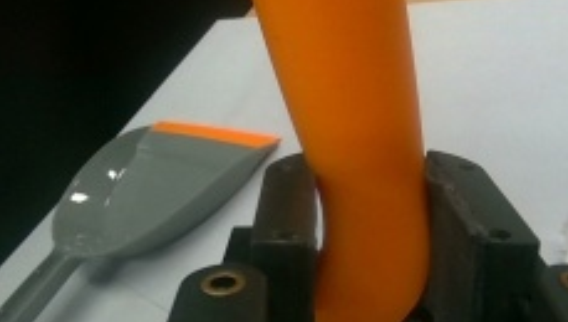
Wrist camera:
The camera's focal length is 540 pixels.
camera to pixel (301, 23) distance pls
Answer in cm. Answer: Its depth is about 8.7 cm.
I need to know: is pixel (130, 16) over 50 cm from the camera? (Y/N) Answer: Y.
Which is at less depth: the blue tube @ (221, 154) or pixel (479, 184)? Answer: I can't spot any blue tube.
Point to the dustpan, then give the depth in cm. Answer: (135, 201), 45.7 cm
